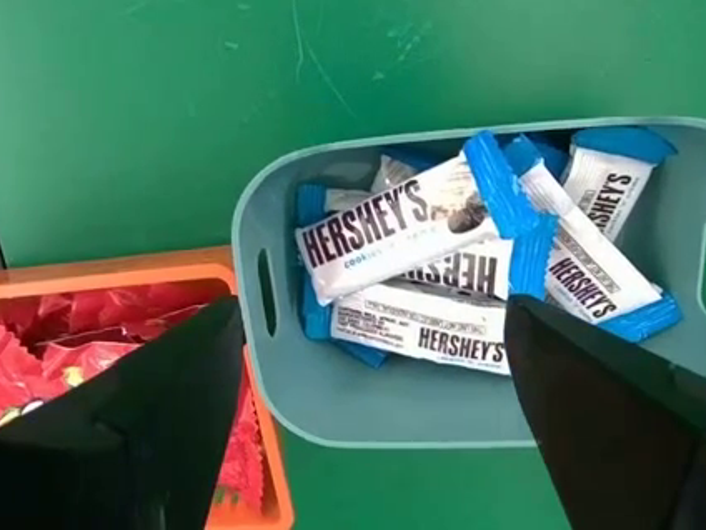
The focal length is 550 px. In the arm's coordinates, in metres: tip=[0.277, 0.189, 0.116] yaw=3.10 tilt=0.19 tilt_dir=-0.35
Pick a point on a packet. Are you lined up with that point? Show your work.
Packet: pixel (458, 205)
Where the gripper would land: (403, 215)
Offset right in the picture ≈ 0.018 m
Offset up in the picture ≈ 0.006 m
Picture right, in the arm's axes = (cos(yaw), sin(yaw)) = (cos(3.10), sin(3.10)) = (-0.999, 0.042)
Picture up, in the arm's axes = (-sin(yaw), cos(yaw)) = (-0.042, -0.999)
Move = offset right * picture right + offset up * picture up = 0.018 * (-0.999, 0.042) + 0.006 * (-0.042, -0.999) = (-0.018, -0.005) m
Goal = tip + move = (0.277, 0.189) + (-0.018, -0.005) = (0.259, 0.184) m
Distance to move = sqrt((-0.018)^2 + (-0.005)^2) = 0.019 m
Lined up (within 0.02 m)? 0.019 < 0.02, so yes
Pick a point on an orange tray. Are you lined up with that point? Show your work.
Orange tray: pixel (203, 264)
Where the gripper would land: (403, 215)
Offset right in the picture ≈ -0.063 m
Offset up in the picture ≈ -0.013 m
Picture right, in the arm's axes = (cos(yaw), sin(yaw)) = (cos(3.10), sin(3.10)) = (-0.999, 0.042)
Picture up, in the arm's axes = (-sin(yaw), cos(yaw)) = (-0.042, -0.999)
Move = offset right * picture right + offset up * picture up = -0.063 * (-0.999, 0.042) + (-0.013) * (-0.042, -0.999) = (0.063, 0.010) m
Goal = tip + move = (0.277, 0.189) + (0.063, 0.010) = (0.340, 0.199) m
Distance to move = sqrt(0.063^2 + 0.010^2) = 0.064 m
Lined up (within 0.02 m)? 0.064 >= 0.02, so no
